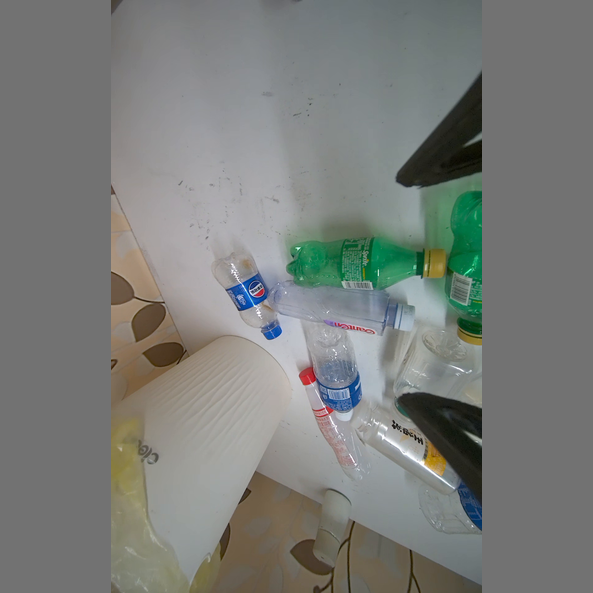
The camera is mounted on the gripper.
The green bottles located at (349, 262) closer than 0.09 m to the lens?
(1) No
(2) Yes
(1)
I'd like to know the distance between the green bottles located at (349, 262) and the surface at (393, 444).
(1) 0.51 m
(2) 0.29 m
(2)
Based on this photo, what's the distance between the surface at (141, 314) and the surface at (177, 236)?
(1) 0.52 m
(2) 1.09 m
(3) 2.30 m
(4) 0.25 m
(4)
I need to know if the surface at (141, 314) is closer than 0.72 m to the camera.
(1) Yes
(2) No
(1)
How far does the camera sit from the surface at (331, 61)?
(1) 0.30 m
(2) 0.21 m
(2)
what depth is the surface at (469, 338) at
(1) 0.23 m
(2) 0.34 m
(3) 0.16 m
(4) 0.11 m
(1)
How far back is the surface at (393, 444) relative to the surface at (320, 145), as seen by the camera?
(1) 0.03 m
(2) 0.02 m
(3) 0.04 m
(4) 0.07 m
(4)
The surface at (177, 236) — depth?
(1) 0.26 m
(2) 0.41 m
(2)
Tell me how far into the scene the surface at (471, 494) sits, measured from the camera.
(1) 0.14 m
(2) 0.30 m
(2)
